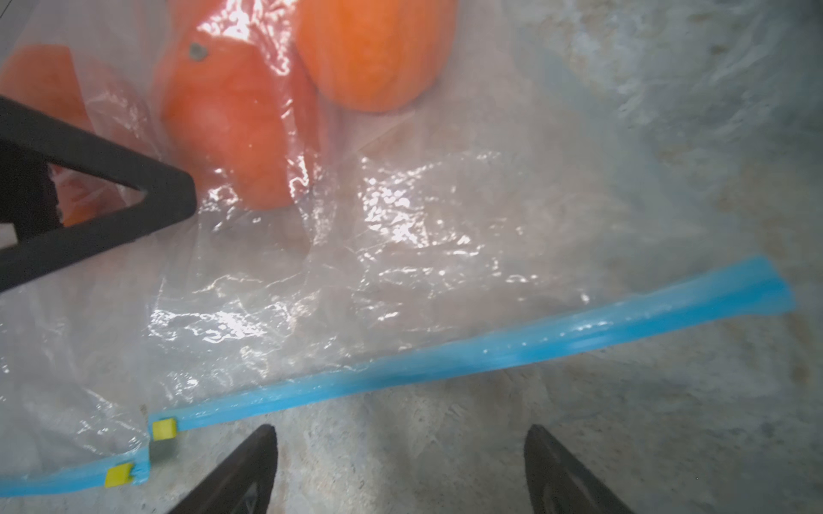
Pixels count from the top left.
Operator: Left or right: which way must the jaws travel to line up with the blue zip strip at (84, 477)?
Robot: left
Operator: Give me the depth of the blue zip strip at (84, 477). Report lengths in centimetres. Just the number.
Robot: 17.4
